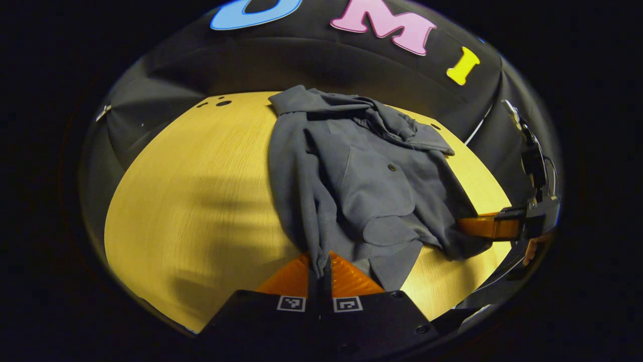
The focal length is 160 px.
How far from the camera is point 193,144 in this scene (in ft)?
0.797

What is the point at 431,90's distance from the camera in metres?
0.445

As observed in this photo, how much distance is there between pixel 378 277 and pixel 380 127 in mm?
314

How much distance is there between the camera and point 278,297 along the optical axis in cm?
6.3

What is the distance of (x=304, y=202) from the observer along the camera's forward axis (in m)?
0.155

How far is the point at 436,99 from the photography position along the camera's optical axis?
0.488m

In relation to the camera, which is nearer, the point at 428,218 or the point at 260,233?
the point at 260,233

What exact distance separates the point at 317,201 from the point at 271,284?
0.102 m

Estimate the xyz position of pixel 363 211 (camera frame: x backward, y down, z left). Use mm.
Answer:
(-158, 32, -43)

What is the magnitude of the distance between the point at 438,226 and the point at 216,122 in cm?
50.1

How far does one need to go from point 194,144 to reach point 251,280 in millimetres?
301

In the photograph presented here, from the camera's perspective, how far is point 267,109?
1.224 feet

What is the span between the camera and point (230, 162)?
8.63 inches

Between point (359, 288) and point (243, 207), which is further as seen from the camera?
point (243, 207)

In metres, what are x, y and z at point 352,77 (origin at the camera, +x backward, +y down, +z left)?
(-0.452, -0.436, -0.113)

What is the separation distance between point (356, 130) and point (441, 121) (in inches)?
27.00

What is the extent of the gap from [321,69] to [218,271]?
631 mm

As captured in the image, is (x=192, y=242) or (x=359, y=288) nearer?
(x=359, y=288)

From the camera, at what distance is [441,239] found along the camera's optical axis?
15.6cm

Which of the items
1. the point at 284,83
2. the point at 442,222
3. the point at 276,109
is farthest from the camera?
the point at 284,83

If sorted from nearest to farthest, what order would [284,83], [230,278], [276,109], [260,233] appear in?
[230,278] → [260,233] → [276,109] → [284,83]

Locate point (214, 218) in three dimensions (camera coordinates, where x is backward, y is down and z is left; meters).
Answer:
(-0.151, 0.045, 0.123)

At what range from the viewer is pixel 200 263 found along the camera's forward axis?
0.111 m
